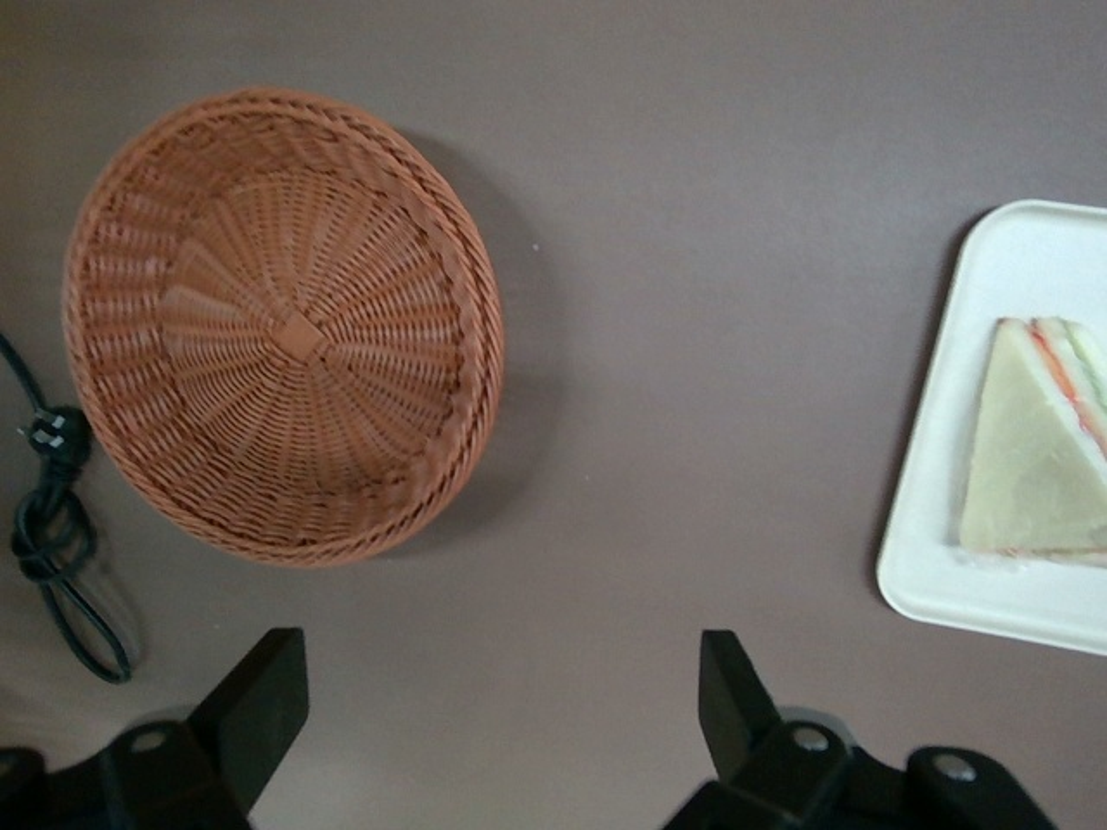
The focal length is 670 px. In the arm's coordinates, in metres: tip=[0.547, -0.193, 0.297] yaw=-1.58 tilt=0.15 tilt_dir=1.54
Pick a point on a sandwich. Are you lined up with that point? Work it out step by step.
Sandwich: at (1030, 457)
Where the gripper would land: (602, 430)
Gap right in the picture: about 0.243 m
Gap up in the picture: about -0.004 m
Picture right, in the arm's axes = (cos(yaw), sin(yaw)) = (cos(-1.58), sin(-1.58)) = (-0.009, -1.000)
Picture up, in the arm's axes = (-sin(yaw), cos(yaw)) = (1.000, -0.009)
Move = gap right * picture right + gap up * picture up = 0.243 * (-0.009, -1.000) + (-0.004) * (1.000, -0.009) = (-0.006, -0.243) m
New position = tip + move = (0.547, -0.193) + (-0.006, -0.243) = (0.541, -0.436) m
Length of the move = sqrt((-0.006)^2 + (-0.243)^2) = 0.243 m
Lined up (within 0.02 m)? 0.243 >= 0.02, so no
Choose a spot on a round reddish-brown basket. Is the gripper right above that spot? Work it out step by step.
Round reddish-brown basket: at (286, 331)
Where the gripper would land: (602, 430)
Gap right in the picture: about -0.213 m
Gap up in the picture: about 0.069 m
Picture right, in the arm's axes = (cos(yaw), sin(yaw)) = (cos(-1.58), sin(-1.58)) = (-0.009, -1.000)
Picture up, in the arm's axes = (-sin(yaw), cos(yaw)) = (1.000, -0.009)
Move = gap right * picture right + gap up * picture up = -0.213 * (-0.009, -1.000) + 0.069 * (1.000, -0.009) = (0.071, 0.212) m
New position = tip + move = (0.547, -0.193) + (0.071, 0.212) = (0.618, 0.019) m
Length of the move = sqrt(0.071^2 + 0.212^2) = 0.224 m
Lined up (within 0.02 m)? 0.224 >= 0.02, so no
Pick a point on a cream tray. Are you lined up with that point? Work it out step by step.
Cream tray: at (995, 590)
Where the gripper would land: (602, 430)
Gap right in the picture: about 0.258 m
Gap up in the picture: about -0.104 m
Picture right, in the arm's axes = (cos(yaw), sin(yaw)) = (cos(-1.58), sin(-1.58)) = (-0.009, -1.000)
Picture up, in the arm's axes = (-sin(yaw), cos(yaw)) = (1.000, -0.009)
Move = gap right * picture right + gap up * picture up = 0.258 * (-0.009, -1.000) + (-0.104) * (1.000, -0.009) = (-0.106, -0.257) m
New position = tip + move = (0.547, -0.193) + (-0.106, -0.257) = (0.441, -0.450) m
Length of the move = sqrt((-0.106)^2 + (-0.257)^2) = 0.278 m
Lined up (within 0.02 m)? 0.278 >= 0.02, so no
